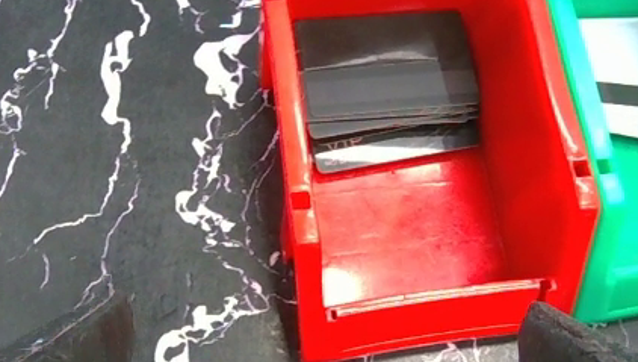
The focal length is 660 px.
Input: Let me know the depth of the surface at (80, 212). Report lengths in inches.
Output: 12.3
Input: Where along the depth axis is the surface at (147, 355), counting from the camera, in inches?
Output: 11.5
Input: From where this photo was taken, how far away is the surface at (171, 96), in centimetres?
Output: 33.7
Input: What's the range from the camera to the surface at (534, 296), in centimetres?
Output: 27.4
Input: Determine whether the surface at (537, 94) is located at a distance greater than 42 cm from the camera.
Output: nope
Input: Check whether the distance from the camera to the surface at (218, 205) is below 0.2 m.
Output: nope
